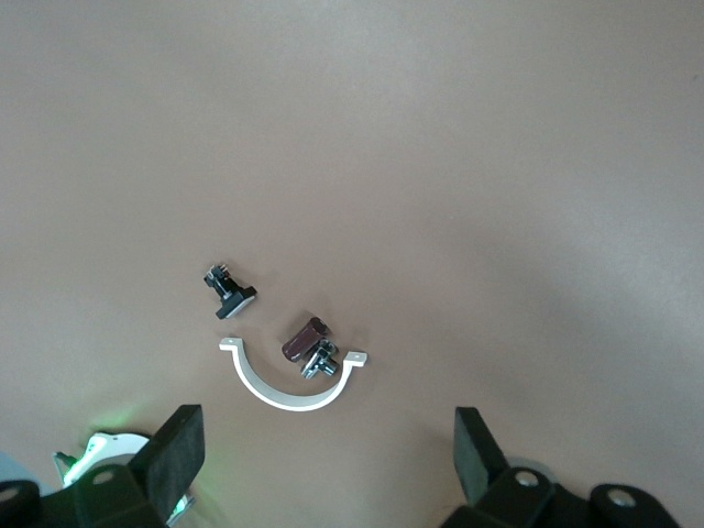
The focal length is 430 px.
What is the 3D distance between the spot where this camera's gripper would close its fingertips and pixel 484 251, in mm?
376

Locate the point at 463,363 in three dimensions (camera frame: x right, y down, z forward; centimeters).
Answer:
(13.8, 12.1, 54.3)

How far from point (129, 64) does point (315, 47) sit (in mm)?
227

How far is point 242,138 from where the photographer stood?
50.3cm

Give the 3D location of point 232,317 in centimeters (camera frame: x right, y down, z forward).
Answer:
(-16.8, 6.6, 58.2)

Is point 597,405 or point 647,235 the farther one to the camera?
point 597,405

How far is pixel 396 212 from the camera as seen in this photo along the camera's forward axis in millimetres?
499

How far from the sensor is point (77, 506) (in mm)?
96

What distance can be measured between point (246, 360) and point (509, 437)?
14.64 inches

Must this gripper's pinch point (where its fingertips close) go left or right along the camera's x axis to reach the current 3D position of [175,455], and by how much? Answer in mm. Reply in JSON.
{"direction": "left", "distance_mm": 44}

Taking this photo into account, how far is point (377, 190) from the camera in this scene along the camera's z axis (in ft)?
1.62

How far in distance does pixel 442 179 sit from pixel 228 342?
0.35m

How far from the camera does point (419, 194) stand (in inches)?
19.19

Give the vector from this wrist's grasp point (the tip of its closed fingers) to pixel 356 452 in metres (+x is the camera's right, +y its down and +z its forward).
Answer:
(0.012, 0.204, 0.451)

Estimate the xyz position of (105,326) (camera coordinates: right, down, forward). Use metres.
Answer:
(-0.370, 0.085, 0.625)

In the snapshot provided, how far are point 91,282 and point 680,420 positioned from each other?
2.608 ft

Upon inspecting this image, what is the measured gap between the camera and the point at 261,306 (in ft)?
1.86

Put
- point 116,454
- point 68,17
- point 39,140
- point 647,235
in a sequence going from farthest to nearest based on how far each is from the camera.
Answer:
1. point 116,454
2. point 39,140
3. point 68,17
4. point 647,235

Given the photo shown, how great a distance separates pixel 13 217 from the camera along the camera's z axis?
59.4 centimetres

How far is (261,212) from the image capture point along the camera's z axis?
20.79 inches

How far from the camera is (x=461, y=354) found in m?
0.54

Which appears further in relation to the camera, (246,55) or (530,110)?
(246,55)

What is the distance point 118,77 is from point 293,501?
64.3 cm

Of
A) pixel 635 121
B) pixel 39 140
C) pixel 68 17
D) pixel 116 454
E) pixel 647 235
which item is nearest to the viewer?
pixel 635 121

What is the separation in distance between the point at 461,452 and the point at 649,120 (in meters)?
0.43

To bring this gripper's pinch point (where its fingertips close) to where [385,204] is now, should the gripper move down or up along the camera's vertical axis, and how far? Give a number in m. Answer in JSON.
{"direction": "up", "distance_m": 0.138}

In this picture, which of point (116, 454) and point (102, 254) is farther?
point (116, 454)
